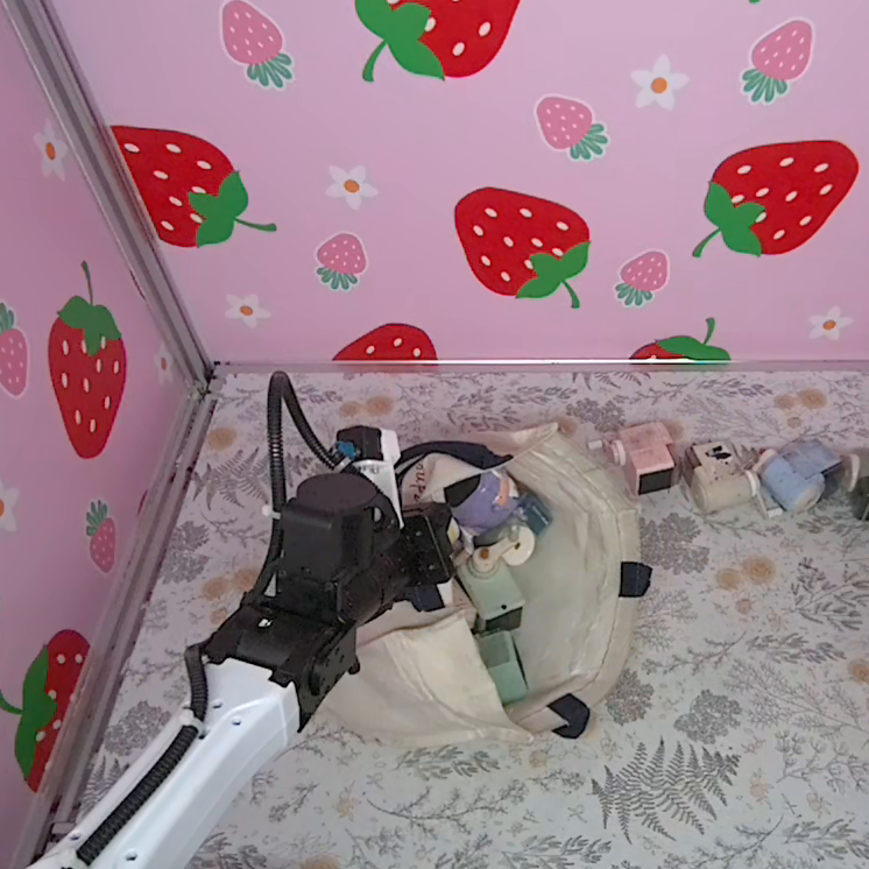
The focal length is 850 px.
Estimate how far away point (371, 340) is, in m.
1.244
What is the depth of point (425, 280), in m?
1.167
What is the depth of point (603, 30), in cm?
91.3
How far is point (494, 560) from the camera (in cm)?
94.1
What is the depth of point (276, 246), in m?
1.111
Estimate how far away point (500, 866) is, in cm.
81.5
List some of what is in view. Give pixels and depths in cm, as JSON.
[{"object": "pink pencil sharpener", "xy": [648, 445], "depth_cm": 107.6}]
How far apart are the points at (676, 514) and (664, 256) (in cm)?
34.6
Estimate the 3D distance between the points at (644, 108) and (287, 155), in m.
0.429
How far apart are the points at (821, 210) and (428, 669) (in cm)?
73.8
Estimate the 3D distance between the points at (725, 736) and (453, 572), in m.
0.371
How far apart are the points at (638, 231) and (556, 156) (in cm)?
15.5
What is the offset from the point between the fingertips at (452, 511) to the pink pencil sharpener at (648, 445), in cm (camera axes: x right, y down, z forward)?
21.6, -6.5, 25.5
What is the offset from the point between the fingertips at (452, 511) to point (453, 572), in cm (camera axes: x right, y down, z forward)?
1.3, 4.5, -9.6
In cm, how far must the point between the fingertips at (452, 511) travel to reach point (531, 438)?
11.7
